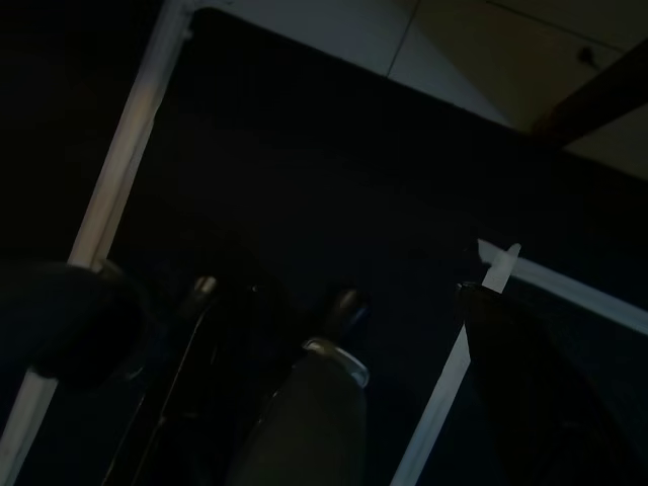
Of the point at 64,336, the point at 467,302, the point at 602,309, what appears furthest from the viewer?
the point at 602,309

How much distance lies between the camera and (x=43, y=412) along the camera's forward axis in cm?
72.0

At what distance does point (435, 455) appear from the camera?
26.08 inches

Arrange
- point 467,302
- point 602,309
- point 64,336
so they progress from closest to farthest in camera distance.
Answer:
point 467,302 < point 64,336 < point 602,309

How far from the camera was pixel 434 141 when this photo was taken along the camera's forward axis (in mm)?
674

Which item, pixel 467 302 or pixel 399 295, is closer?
pixel 467 302

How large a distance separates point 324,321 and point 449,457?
299 millimetres

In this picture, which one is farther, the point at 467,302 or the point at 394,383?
the point at 394,383

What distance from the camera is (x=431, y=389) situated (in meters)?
0.658

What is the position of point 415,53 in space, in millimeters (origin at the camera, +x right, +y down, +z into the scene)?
(156, -311, 687)

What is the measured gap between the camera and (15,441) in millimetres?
718

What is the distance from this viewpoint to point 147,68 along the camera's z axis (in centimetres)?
71.2

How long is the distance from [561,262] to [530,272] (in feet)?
0.171

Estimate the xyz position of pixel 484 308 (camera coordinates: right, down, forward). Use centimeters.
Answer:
(3.7, 1.6, 9.3)

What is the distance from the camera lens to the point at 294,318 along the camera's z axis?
2.209 feet

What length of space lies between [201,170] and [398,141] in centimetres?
33.3

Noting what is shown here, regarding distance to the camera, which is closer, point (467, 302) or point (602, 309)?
point (467, 302)

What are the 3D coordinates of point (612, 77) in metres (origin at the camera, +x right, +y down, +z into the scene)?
(0.334, -0.185, 0.471)

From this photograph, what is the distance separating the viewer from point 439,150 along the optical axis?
67.3cm

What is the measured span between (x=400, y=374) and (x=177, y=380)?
2.111ft

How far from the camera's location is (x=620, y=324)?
2.101 ft

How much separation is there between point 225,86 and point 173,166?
163mm

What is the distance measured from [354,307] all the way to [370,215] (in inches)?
5.97
